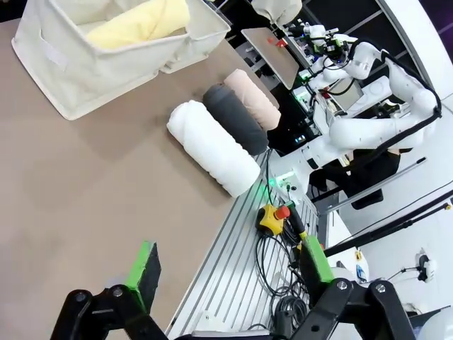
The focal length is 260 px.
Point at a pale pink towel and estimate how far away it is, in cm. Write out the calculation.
Position in the image: (251, 98)
Edge pixels: (231, 73), (276, 126)
Apparent span = sqrt((276 - 231)**2 + (126 - 73)**2) = 70 px
True span ~ 21.5 cm
Depth = focal length * true span / apparent span = 260 * 21.5 / 70 = 79.9 cm
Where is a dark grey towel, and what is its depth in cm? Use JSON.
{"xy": [235, 117], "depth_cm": 60.9}
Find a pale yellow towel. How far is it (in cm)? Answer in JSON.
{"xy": [138, 24], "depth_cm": 38.9}
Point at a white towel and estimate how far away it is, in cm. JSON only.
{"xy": [213, 146], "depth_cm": 47.8}
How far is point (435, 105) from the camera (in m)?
0.625
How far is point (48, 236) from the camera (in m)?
0.253
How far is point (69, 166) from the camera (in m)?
0.314
